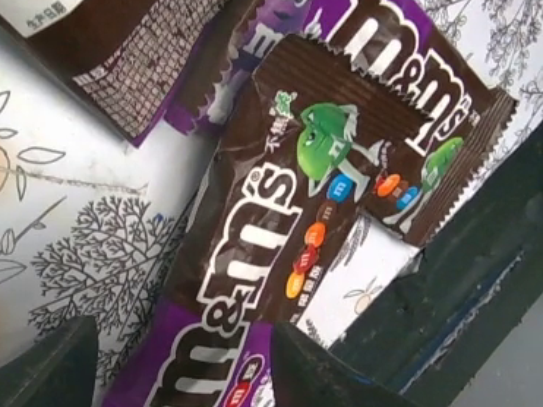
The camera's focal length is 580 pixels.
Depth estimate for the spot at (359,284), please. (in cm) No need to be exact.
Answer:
22 centimeters
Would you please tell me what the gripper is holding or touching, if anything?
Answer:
It seems to be at an M&M's packet, though I can't tell if it's gripped.
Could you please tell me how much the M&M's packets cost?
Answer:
Sorry, the photo can't show their price.
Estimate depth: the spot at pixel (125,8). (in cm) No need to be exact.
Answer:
11 centimeters
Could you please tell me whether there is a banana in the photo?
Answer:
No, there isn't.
